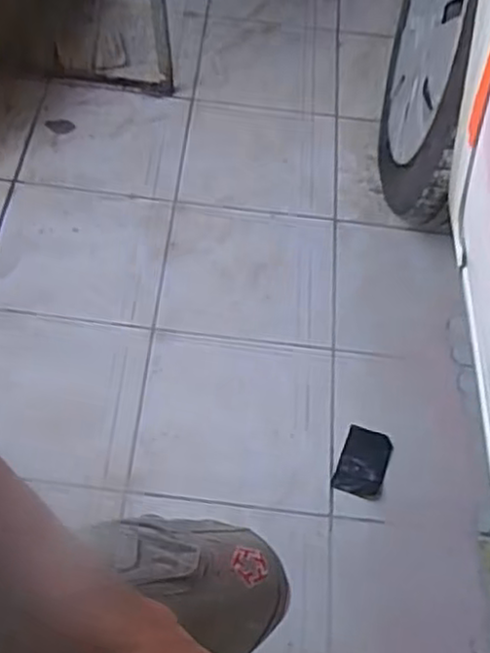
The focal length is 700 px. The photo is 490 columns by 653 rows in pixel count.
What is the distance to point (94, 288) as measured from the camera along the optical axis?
48.17 inches

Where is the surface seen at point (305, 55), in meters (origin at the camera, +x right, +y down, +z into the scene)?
(0.129, -0.585, 1.691)

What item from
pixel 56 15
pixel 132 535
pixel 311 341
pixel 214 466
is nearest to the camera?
pixel 132 535

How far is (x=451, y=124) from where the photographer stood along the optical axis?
1.097m

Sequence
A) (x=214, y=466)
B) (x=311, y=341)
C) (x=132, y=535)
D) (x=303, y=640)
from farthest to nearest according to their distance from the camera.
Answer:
1. (x=311, y=341)
2. (x=214, y=466)
3. (x=303, y=640)
4. (x=132, y=535)

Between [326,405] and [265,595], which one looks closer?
[265,595]

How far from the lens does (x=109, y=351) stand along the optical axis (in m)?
1.142

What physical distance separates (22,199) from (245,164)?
438mm

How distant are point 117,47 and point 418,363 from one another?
1.024 m

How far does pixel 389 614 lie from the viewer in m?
0.931

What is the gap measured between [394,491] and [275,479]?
174 millimetres

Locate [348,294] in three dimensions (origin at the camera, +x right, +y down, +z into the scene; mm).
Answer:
(179, -50, 1266)

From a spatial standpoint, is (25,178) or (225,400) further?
(25,178)

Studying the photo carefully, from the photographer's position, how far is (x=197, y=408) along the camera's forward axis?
1102 mm

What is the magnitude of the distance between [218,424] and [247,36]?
1.008 metres

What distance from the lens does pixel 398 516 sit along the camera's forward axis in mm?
992

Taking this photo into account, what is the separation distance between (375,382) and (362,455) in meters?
0.144

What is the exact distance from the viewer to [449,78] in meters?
1.110

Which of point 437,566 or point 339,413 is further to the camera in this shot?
point 339,413

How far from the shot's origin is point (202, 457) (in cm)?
103.8

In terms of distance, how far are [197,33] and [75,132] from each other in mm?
436

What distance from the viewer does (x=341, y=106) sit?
1.617 m

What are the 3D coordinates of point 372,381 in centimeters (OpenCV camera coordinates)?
(20.7, 9.4, 115.4)
